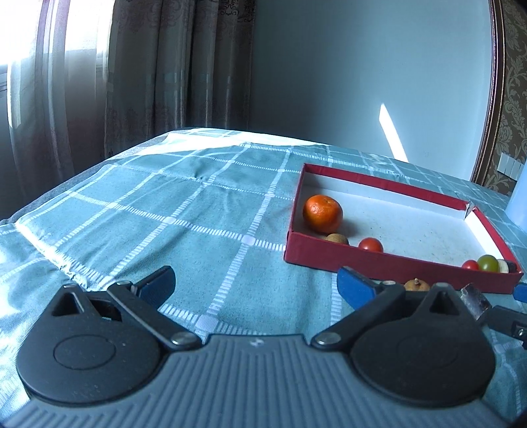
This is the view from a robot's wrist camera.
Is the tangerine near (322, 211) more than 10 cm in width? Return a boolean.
false
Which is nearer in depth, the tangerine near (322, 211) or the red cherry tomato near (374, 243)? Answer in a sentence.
Of the tangerine near (322, 211) and the red cherry tomato near (374, 243), nearest the camera position is the red cherry tomato.
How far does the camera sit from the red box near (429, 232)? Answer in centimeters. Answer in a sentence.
Seen from the camera, the red box near (429, 232) lies at a depth of 28.2 cm.
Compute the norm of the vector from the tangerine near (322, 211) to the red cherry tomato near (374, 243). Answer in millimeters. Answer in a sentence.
The distance separating the tangerine near (322, 211) and the red cherry tomato near (374, 243) is roughly 62 mm.
